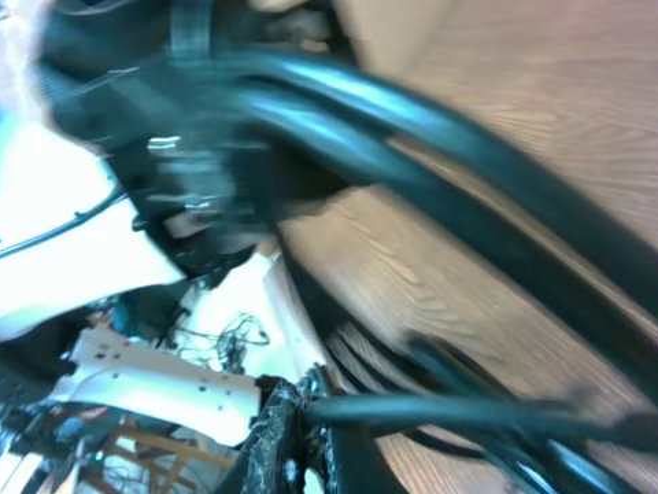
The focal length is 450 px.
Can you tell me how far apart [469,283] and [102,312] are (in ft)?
1.392

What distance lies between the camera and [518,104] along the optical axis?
2.183ft

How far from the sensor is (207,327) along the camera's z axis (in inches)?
137.71

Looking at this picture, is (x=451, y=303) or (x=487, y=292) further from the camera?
(x=451, y=303)

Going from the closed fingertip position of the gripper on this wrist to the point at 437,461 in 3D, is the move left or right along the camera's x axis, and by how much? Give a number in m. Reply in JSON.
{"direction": "right", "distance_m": 0.118}

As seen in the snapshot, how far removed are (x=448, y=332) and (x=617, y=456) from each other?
0.222 meters

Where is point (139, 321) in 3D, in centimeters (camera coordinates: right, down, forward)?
(-157.0, 61.8, 365.9)

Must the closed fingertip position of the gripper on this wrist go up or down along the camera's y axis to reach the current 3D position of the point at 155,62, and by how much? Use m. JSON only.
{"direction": "up", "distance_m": 0.088}

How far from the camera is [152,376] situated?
43.6cm

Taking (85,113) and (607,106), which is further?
(607,106)

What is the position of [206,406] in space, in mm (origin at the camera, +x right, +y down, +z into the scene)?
(-126, 164, 456)

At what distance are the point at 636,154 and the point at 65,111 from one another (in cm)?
53.5

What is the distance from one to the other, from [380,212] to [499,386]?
416mm

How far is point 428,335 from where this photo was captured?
578mm

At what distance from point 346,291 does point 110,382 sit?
17.12 inches

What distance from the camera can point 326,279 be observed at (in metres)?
0.847

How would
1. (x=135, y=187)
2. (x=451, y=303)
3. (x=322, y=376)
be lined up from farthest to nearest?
(x=322, y=376)
(x=451, y=303)
(x=135, y=187)

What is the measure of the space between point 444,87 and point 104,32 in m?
0.818

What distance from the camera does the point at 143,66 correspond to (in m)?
0.130

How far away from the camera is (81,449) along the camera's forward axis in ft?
6.047

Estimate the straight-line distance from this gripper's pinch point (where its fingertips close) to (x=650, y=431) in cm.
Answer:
37.4

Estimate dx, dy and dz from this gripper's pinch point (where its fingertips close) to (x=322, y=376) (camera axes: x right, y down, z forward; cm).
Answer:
(-0.8, 16.6, 59.6)

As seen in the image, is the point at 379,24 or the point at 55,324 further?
the point at 379,24

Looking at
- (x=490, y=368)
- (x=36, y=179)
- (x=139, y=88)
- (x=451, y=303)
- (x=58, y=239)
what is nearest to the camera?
(x=139, y=88)

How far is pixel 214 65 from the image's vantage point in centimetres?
10.8

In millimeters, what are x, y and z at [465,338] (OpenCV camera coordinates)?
(162, 108, 532)

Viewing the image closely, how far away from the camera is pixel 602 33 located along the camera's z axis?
23.78 inches
